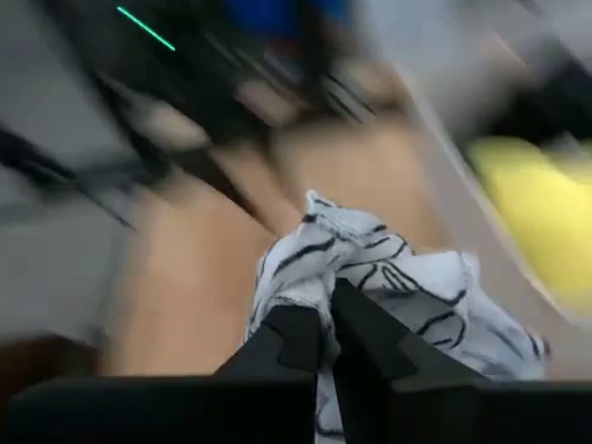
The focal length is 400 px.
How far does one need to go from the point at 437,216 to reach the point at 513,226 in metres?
0.16

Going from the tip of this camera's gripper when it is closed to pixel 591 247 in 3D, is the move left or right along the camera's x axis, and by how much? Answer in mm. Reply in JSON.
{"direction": "right", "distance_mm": 213}

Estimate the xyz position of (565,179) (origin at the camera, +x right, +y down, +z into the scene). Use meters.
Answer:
(0.224, -0.035, 0.335)

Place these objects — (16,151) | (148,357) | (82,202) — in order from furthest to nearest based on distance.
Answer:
(82,202) > (16,151) > (148,357)

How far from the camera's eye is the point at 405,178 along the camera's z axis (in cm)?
61.4

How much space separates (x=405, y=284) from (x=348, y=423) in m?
0.04

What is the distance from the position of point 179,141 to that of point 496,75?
34.9 centimetres

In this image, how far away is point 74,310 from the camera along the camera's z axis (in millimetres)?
1467

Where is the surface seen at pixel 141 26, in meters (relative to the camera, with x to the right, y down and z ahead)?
(-0.129, -0.163, 0.326)

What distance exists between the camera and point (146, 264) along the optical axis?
0.61 metres

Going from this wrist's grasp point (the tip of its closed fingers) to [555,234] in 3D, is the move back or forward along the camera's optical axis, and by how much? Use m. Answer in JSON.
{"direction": "forward", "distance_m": 0.208}

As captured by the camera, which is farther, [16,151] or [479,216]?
[16,151]

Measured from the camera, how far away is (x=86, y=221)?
5.736 feet

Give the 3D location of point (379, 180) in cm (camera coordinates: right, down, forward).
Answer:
(12.8, -6.4, 62.1)

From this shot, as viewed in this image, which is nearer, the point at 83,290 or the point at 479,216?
the point at 479,216

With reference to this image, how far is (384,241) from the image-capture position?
0.386ft

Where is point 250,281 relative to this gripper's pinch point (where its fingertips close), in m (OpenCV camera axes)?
(-0.070, 0.064, 0.444)

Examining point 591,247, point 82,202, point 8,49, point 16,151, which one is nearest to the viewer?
point 591,247

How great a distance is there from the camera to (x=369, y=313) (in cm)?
8.1

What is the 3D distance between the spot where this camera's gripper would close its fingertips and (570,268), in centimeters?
28.4

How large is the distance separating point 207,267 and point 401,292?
0.50 metres

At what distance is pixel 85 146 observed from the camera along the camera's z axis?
1.98 meters

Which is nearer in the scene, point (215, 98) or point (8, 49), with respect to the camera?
point (215, 98)

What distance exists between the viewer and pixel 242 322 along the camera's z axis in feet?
1.70

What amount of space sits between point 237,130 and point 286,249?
28.8 cm

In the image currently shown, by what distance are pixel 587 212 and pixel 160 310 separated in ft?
1.63

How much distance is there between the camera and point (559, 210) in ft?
1.07
